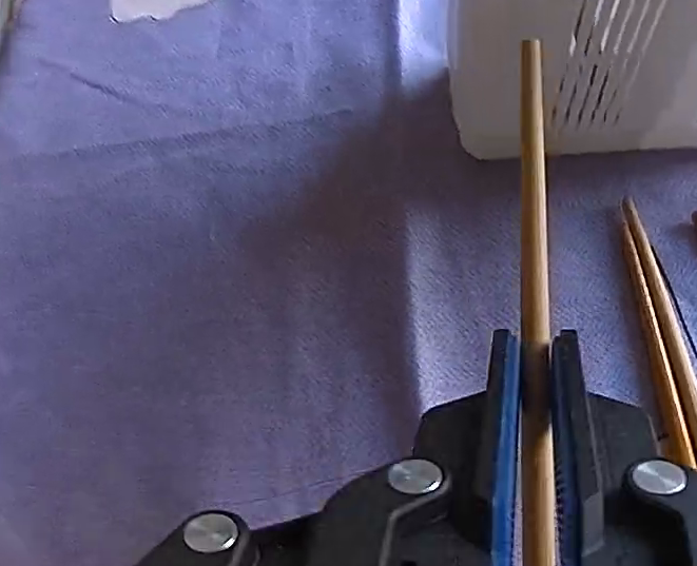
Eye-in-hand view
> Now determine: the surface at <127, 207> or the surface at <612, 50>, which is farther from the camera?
The surface at <127, 207>.
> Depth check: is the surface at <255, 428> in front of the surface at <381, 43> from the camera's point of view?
Yes.
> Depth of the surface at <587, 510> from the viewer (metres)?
0.075 m.
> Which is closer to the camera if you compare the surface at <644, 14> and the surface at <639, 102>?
The surface at <644, 14>.
